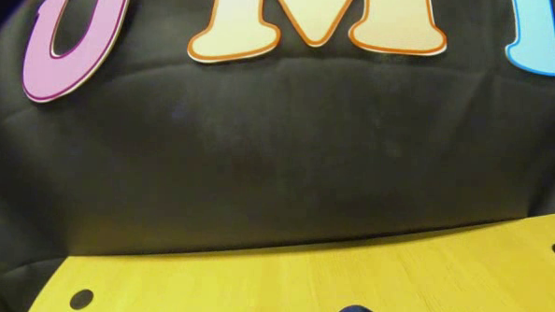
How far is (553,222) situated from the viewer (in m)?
0.384

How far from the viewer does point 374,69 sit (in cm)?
36.2

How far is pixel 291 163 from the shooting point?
15.97 inches

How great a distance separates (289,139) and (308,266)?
21.2 cm

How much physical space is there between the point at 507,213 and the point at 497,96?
0.260 meters

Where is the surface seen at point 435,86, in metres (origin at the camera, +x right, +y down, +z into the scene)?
(0.206, -0.119, 0.363)

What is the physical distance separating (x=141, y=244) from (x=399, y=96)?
48.0 cm

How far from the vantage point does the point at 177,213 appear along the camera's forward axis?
0.438 m

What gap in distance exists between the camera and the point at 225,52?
1.177 feet

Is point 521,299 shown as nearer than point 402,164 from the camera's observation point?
Yes

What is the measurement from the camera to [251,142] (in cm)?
39.7

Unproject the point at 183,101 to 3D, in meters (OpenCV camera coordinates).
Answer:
(-0.128, -0.084, 0.380)

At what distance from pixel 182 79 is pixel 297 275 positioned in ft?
1.128

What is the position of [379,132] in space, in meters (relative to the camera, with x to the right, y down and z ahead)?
(0.135, -0.039, 0.388)

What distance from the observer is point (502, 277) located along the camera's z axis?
0.292 metres

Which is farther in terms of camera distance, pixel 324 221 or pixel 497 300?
pixel 324 221

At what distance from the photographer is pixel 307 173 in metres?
0.410

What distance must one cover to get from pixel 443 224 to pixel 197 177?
40.5cm

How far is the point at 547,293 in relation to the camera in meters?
0.229

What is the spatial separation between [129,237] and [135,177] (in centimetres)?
13.0

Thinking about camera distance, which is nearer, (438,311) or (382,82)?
(438,311)
